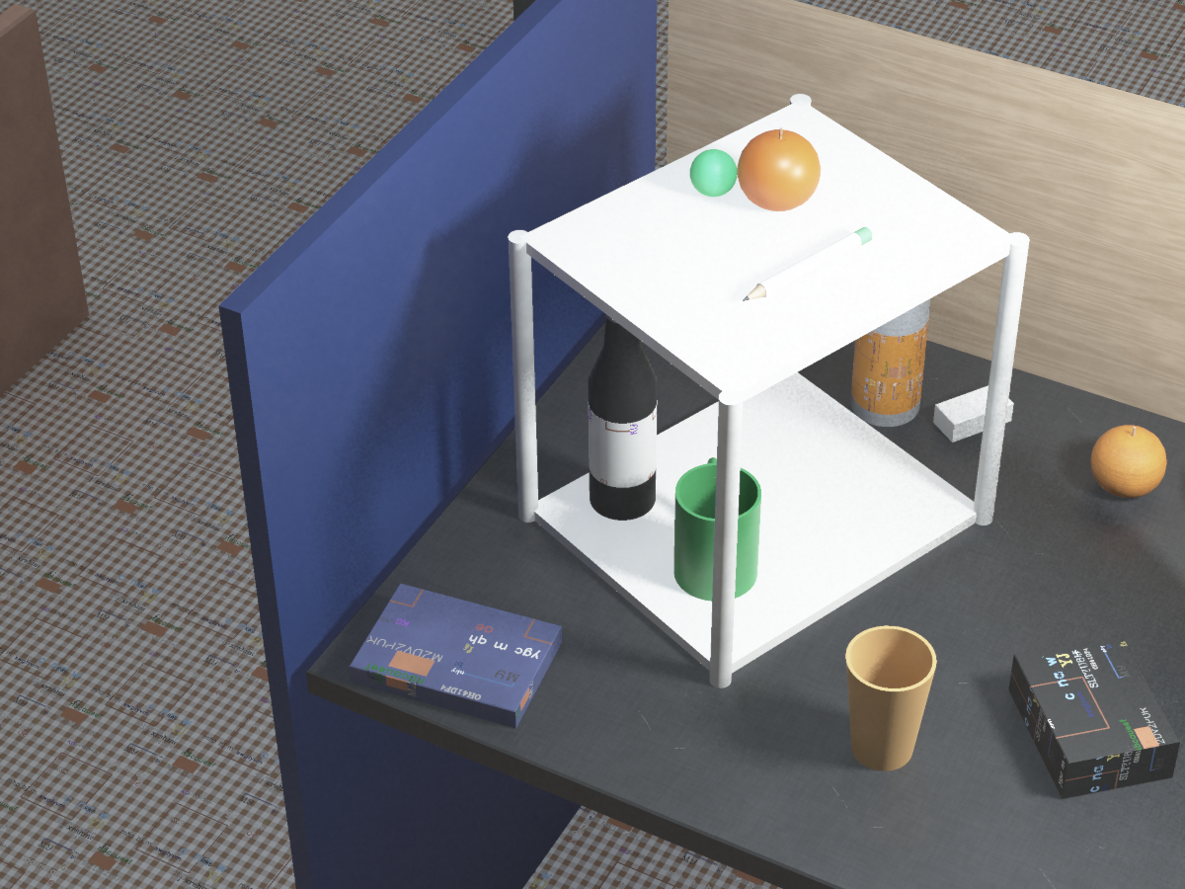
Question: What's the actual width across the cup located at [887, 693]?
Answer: approx. 0.2 feet

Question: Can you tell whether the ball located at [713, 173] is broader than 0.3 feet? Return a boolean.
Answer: false

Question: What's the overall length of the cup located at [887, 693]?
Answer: approx. 0.4 feet

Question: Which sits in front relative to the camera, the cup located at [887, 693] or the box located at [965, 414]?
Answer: the cup

